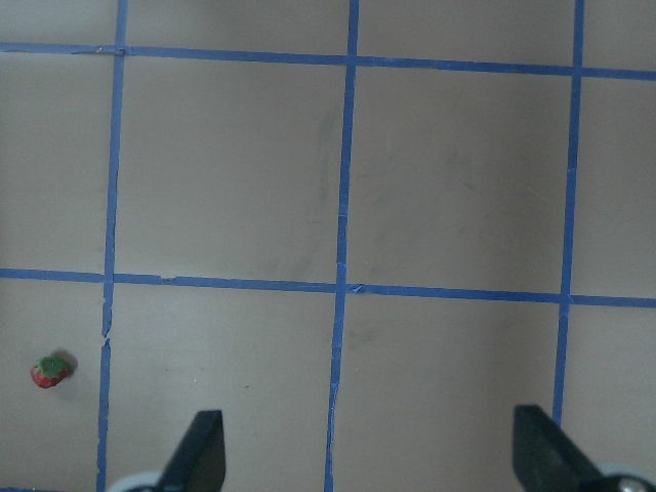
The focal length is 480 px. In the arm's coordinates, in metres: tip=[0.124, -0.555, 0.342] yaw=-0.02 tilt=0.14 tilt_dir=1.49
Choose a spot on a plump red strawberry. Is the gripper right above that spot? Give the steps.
Plump red strawberry: pixel (51, 369)
Where the gripper would land: (342, 314)
Error right in the image ≈ -0.297 m
Error up in the image ≈ -0.047 m
Image right, in the arm's axes = (cos(yaw), sin(yaw)) = (cos(-0.02), sin(-0.02)) = (1.000, -0.020)
Image up, in the arm's axes = (-sin(yaw), cos(yaw)) = (0.020, 1.000)
Move = error right × image right + error up × image up = -0.297 × (1.000, -0.020) + (-0.047) × (0.020, 1.000) = (-0.298, -0.041) m
New position = tip + move = (0.124, -0.555) + (-0.298, -0.041) = (-0.174, -0.596) m
Length of the move = √((-0.298)² + (-0.041)²) = 0.301 m
Lined up (within 0.02 m)? 0.301 ≥ 0.02, so no
